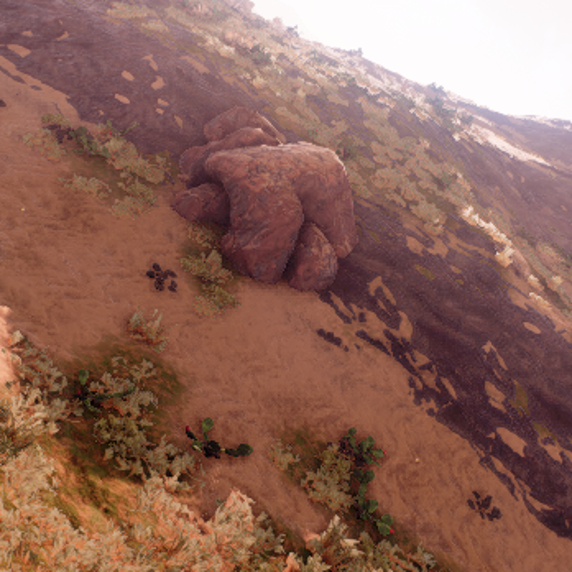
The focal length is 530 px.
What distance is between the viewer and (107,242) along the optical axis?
946cm

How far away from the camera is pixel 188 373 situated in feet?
24.9

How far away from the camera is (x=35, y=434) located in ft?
14.0

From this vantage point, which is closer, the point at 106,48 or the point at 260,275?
the point at 260,275

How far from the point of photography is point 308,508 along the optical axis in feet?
21.7

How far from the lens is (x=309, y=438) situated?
26.2 feet

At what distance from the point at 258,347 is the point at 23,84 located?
9.11 metres

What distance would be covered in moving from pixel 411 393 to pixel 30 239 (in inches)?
292

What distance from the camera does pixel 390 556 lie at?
673 cm

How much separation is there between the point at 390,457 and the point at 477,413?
3.14 m

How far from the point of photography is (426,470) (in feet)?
29.6

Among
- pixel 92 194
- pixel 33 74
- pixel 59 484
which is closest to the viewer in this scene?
pixel 59 484

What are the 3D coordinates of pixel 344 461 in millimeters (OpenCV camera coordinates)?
(886, 2612, 7880)

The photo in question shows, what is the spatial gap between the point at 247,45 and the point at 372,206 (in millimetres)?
8763

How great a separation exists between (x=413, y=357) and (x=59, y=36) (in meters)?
13.0

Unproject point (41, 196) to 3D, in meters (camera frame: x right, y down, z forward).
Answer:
(-4.34, -1.61, 9.53)

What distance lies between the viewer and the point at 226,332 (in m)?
9.11

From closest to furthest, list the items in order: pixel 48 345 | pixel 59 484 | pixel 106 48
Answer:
pixel 59 484
pixel 48 345
pixel 106 48

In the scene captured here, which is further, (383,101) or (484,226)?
(383,101)

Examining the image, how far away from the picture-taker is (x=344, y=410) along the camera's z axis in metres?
9.08

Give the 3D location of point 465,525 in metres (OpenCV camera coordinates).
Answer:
(2.92, 3.86, 8.45)

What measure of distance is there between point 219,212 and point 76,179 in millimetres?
2982

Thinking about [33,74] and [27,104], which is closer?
[27,104]
